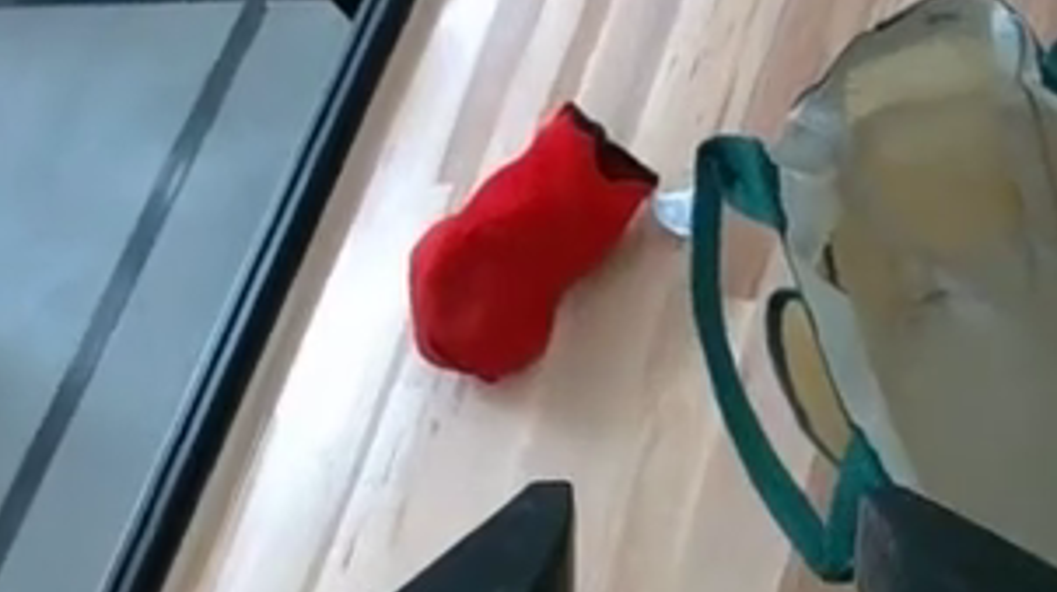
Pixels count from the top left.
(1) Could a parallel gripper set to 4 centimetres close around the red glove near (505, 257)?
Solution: No
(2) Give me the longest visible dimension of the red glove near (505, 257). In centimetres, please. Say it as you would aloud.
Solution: Thirteen centimetres
